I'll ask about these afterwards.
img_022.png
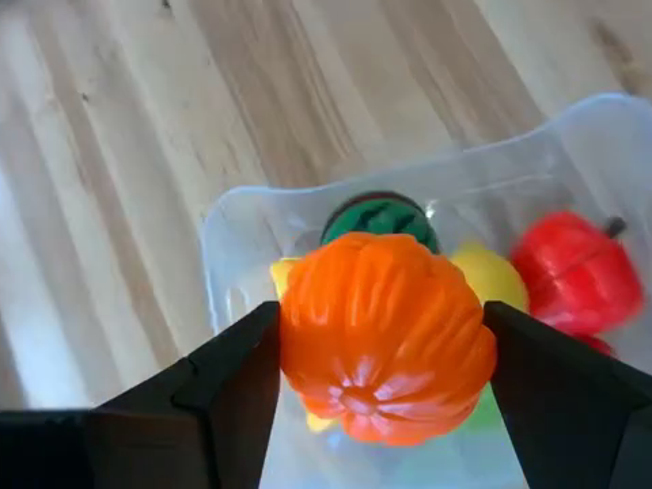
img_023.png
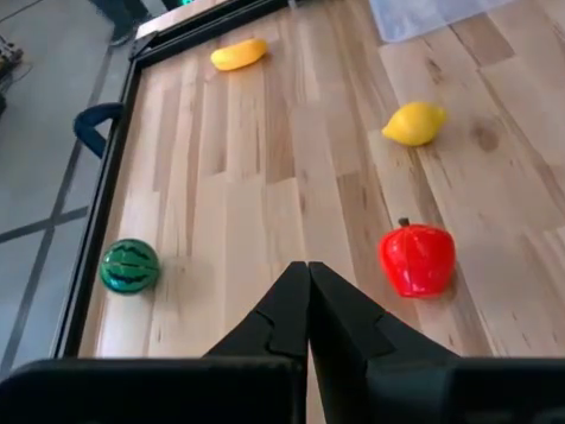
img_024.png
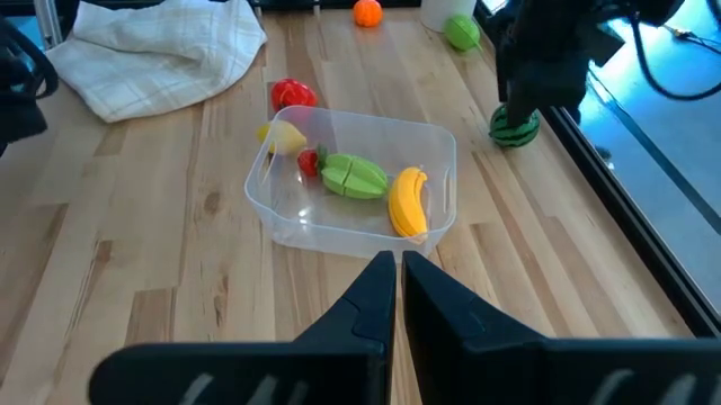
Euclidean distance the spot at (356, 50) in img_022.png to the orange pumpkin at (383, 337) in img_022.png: 24 centimetres
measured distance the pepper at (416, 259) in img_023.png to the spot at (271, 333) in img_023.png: 25 centimetres
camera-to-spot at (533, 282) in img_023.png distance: 30 centimetres
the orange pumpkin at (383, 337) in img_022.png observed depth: 9 centimetres
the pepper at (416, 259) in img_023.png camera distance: 30 centimetres
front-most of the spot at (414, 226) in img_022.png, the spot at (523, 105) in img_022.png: The spot at (414, 226) in img_022.png
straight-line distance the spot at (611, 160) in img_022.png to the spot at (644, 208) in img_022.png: 3 centimetres
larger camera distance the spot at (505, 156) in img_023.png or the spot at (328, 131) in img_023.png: The spot at (328, 131) in img_023.png
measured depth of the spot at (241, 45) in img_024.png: 58 centimetres
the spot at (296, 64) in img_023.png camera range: 56 centimetres
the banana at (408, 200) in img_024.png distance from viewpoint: 40 centimetres
